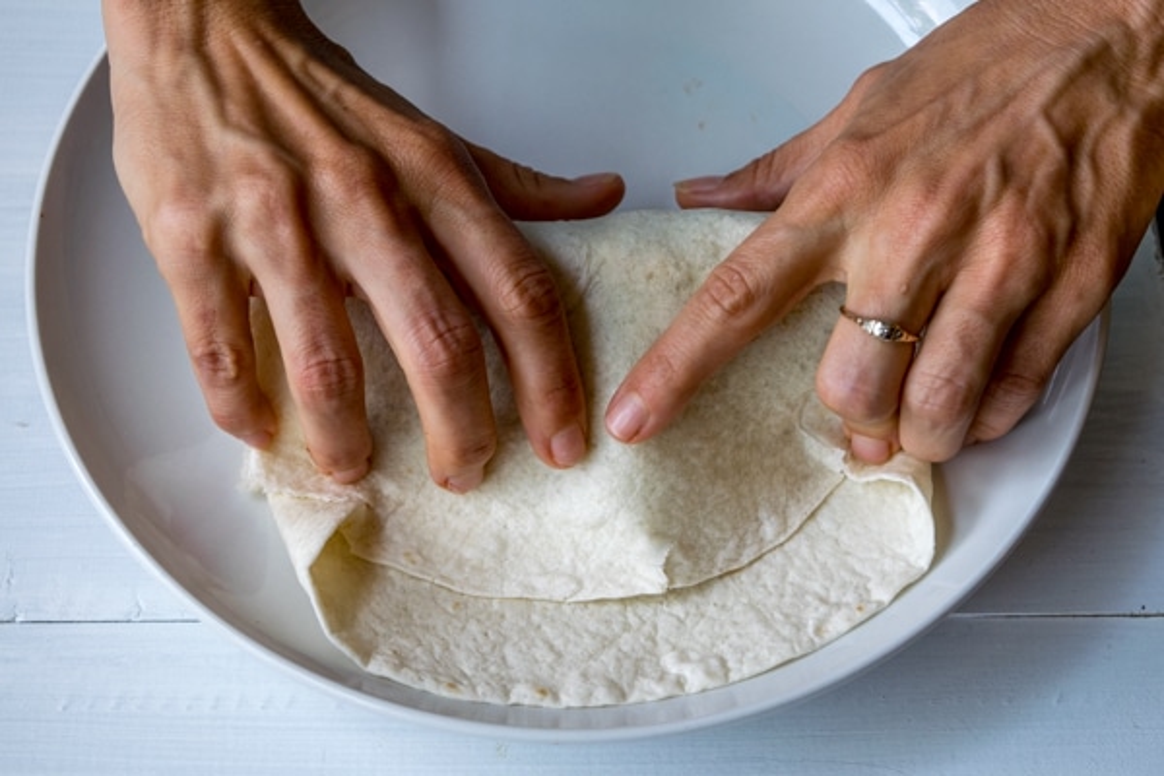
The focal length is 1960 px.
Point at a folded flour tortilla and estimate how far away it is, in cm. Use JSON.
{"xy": [612, 520], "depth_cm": 48.0}
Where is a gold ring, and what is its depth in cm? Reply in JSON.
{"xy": [879, 328], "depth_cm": 46.1}
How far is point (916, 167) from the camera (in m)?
0.47
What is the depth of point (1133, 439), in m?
0.53
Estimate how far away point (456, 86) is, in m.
0.57
